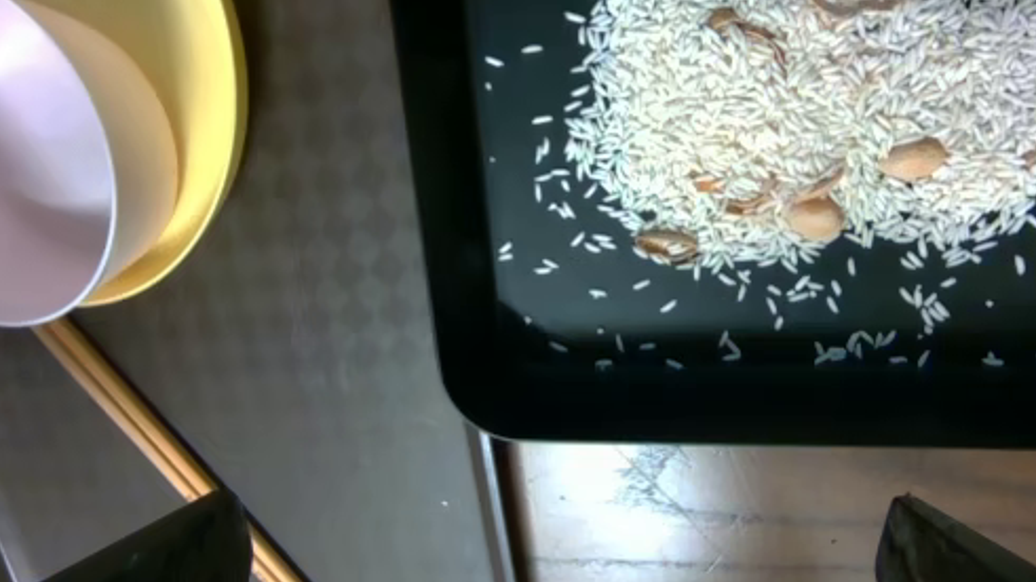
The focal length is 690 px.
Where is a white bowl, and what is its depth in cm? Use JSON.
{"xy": [28, 129], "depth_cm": 27.0}
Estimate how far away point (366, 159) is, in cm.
25.3
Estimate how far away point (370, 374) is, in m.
0.28
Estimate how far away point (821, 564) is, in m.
0.27
